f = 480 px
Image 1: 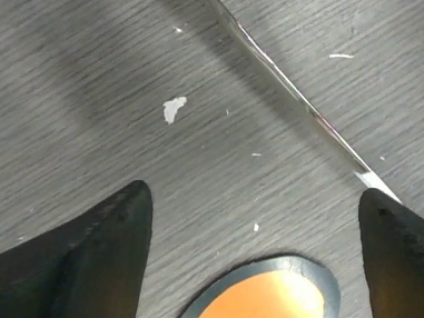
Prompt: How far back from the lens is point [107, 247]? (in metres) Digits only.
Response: 0.109

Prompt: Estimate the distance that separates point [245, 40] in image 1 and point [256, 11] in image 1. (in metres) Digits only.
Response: 0.010

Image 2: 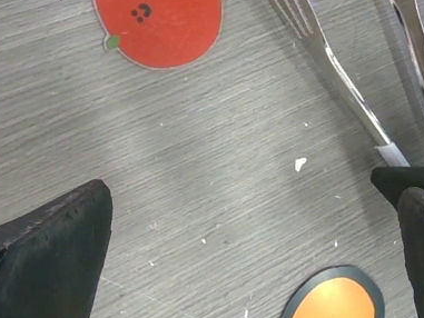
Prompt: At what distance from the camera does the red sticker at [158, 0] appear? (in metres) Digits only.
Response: 0.303

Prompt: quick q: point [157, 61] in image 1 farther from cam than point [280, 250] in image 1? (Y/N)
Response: N

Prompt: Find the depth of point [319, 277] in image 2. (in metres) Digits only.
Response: 0.331

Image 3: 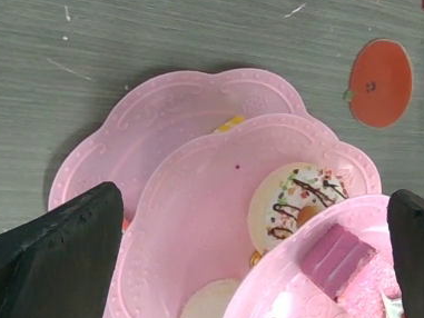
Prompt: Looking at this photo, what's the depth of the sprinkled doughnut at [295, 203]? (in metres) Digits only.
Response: 0.292

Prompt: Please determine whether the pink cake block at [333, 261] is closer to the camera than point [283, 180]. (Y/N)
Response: Y

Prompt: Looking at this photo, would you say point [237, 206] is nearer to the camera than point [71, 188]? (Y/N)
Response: Y

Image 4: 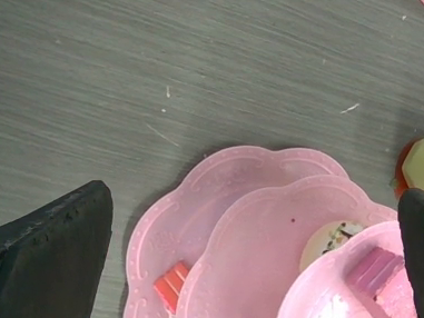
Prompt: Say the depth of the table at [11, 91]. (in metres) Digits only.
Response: 0.410

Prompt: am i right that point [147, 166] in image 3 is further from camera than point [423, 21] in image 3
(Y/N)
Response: N

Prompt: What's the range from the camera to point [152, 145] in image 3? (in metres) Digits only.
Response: 0.388

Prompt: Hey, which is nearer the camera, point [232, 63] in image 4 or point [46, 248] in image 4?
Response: point [46, 248] in image 4

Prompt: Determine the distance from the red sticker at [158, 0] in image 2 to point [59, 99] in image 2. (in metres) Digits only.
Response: 0.086

